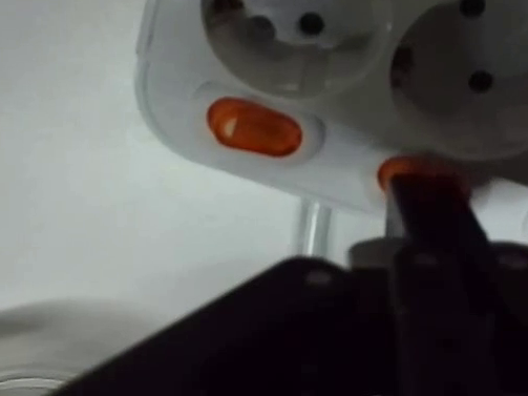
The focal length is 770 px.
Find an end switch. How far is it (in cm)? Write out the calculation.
Location: (253, 126)
Edge pixels: (206, 115), (302, 141)
Size in the image = √((302 − 206)² + (141 − 115)²) = 99 px
Real size ≈ 2.3 cm
Depth = focal length × real size ÷ size in the image = 770 × 2.3 ÷ 99 = 17.9 cm
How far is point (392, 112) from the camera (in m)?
0.169
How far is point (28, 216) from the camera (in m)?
0.249
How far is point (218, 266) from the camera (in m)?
0.252
